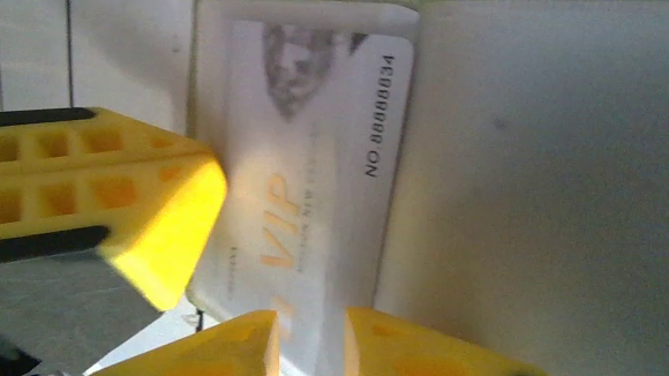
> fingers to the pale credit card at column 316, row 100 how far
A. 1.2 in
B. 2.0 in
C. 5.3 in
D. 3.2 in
B. 2.0 in
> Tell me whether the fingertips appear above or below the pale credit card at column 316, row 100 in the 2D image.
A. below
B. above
A. below
